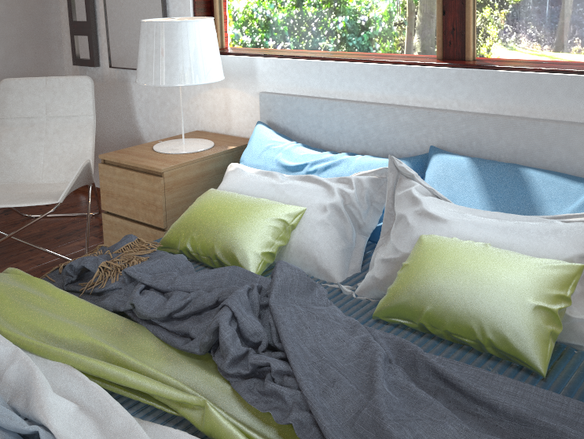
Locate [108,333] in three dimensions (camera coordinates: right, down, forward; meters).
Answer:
(-0.47, 0.29, 1.84)

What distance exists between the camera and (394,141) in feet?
9.03

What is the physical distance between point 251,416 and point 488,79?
5.03 feet

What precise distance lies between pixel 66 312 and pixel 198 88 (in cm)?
174

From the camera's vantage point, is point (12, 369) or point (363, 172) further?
point (363, 172)

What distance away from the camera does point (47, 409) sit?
4.90ft

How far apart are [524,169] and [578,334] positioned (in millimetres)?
673

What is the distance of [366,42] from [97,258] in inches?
57.5

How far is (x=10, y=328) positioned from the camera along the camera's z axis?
72.8 inches

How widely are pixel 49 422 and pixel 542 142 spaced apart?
1760 mm

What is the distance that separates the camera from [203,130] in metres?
3.49

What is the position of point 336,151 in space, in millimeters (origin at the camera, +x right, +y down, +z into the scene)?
(192, -289, 2949)

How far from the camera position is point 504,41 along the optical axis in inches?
99.5

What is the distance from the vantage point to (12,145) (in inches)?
138

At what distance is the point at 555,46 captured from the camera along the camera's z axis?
242 centimetres

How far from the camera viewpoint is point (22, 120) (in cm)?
353

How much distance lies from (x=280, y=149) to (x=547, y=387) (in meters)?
1.46

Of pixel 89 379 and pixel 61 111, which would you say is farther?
pixel 61 111

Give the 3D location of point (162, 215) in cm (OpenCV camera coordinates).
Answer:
(-53, -2, 285)

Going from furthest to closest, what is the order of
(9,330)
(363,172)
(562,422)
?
1. (363,172)
2. (9,330)
3. (562,422)

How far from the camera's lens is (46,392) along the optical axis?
5.08 ft

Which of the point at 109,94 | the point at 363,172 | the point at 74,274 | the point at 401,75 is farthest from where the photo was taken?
the point at 109,94

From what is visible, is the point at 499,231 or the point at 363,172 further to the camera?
the point at 363,172
